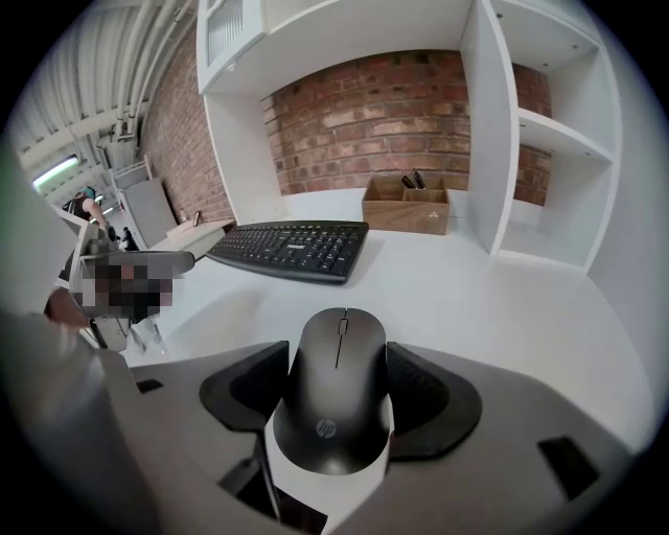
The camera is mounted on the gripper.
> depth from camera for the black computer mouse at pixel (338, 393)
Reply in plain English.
From the viewpoint of this photo, the black computer mouse at pixel (338, 393) is 6.7 cm away.
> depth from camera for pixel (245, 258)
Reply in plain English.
From the viewpoint of this photo, pixel (245, 258) is 29.8 cm away.
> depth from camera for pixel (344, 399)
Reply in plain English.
From the viewpoint of this photo, pixel (344, 399) is 6.4 cm away.
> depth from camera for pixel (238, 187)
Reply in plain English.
From the viewpoint of this photo, pixel (238, 187) is 45.7 cm away.
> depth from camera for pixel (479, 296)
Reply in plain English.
From the viewpoint of this photo, pixel (479, 296) is 16.1 cm away.
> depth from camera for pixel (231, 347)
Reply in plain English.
From the viewpoint of this photo, pixel (231, 347) is 15.5 cm away.
